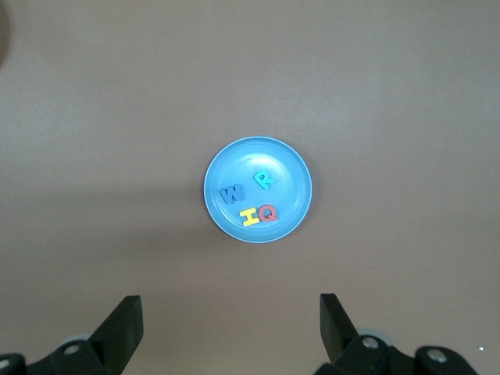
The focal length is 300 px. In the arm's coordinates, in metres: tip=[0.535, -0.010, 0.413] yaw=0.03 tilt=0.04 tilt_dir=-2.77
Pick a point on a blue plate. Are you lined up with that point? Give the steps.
Blue plate: pixel (258, 189)
Going straight down, the gripper lands at: (252, 191)
Offset right in the image ≈ 0.010 m
Offset up in the image ≈ 0.005 m
Image right, in the arm's axes = (cos(yaw), sin(yaw)) = (cos(0.03), sin(0.03)) = (1.000, 0.030)
Image up, in the arm's axes = (-sin(yaw), cos(yaw)) = (-0.030, 1.000)
Move = offset right × image right + offset up × image up = 0.010 × (1.000, 0.030) + 0.005 × (-0.030, 1.000) = (0.010, 0.005) m
New position = tip + move = (0.535, -0.010) + (0.010, 0.005) = (0.545, -0.005) m
Length of the move = √(0.010² + 0.005²) = 0.011 m
Lined up (within 0.02 m)? 0.011 < 0.02, so yes
